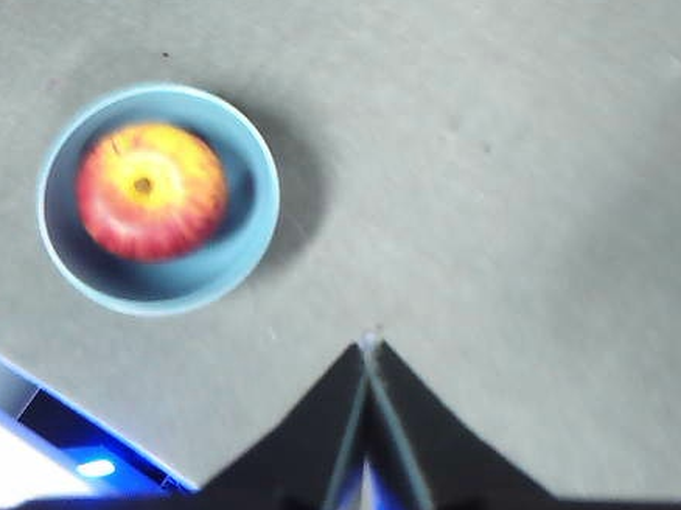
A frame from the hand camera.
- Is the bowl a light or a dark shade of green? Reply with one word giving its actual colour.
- Blue
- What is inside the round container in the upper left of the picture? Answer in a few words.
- A red and yellow apple
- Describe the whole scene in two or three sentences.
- A round blue bowl holding a red and yellow apple sits on a plain grey surface. Dark gripper fingers come in from the bottom edge, meeting at a point. A bright blue glow is visible in the bottom-left corner.
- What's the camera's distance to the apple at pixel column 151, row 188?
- 35.4 cm
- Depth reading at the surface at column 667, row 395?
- 39.9 cm
